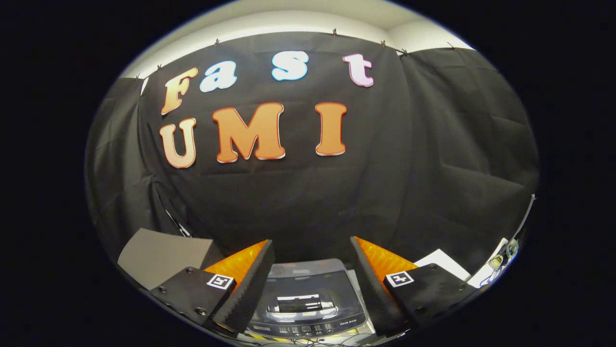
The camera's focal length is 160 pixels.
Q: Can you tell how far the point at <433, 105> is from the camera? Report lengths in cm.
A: About 61.2 cm.
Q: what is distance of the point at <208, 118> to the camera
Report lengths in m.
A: About 0.676 m.
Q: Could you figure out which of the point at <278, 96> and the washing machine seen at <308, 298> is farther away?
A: The point at <278, 96>.
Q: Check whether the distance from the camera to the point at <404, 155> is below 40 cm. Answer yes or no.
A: No.
